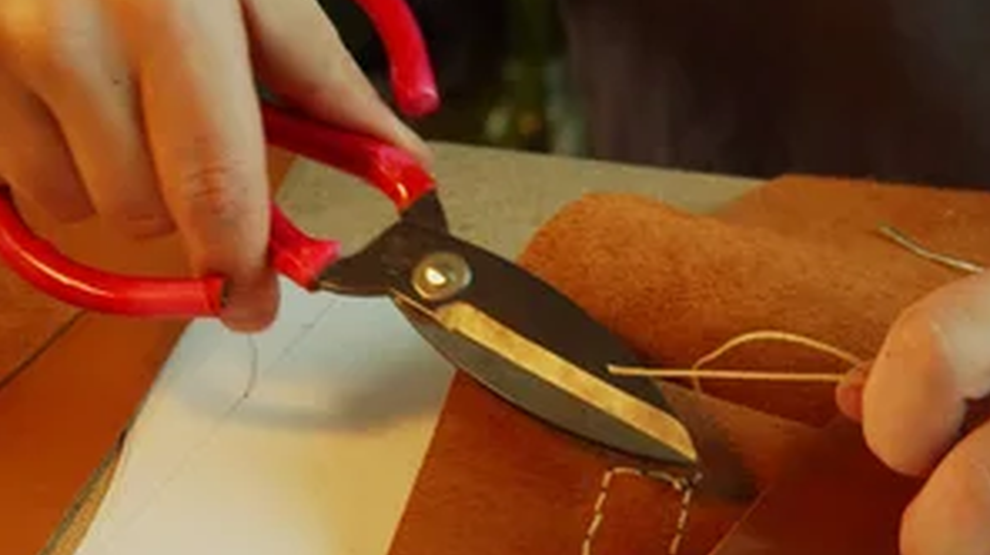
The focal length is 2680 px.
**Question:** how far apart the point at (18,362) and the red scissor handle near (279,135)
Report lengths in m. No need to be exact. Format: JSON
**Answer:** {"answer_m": 0.09}

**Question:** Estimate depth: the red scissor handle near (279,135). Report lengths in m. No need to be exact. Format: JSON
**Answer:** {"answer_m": 0.66}

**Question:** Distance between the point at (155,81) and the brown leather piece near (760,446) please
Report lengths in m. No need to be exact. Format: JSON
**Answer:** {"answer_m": 0.16}

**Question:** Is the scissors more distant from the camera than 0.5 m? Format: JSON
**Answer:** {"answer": true}

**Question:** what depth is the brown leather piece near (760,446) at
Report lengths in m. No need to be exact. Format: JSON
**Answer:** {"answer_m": 0.60}

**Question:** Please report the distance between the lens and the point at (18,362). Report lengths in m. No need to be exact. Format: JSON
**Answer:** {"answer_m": 0.66}

